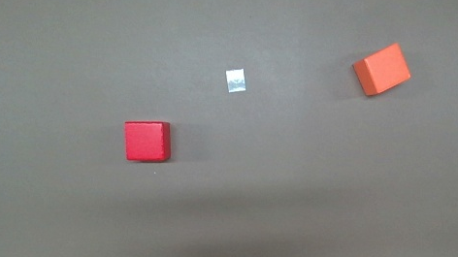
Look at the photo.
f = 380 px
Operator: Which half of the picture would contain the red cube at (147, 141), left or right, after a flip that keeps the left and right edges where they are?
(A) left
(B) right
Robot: A
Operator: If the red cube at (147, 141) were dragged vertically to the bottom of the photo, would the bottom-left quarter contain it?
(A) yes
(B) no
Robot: A
